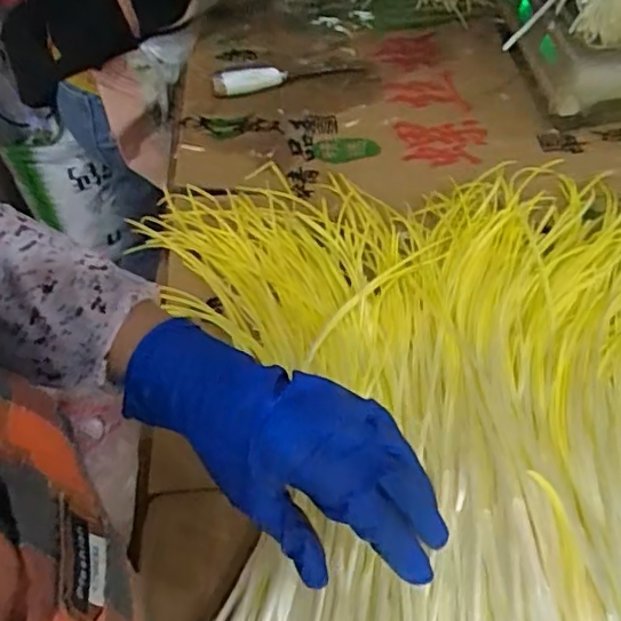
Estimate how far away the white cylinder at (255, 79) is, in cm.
81.5
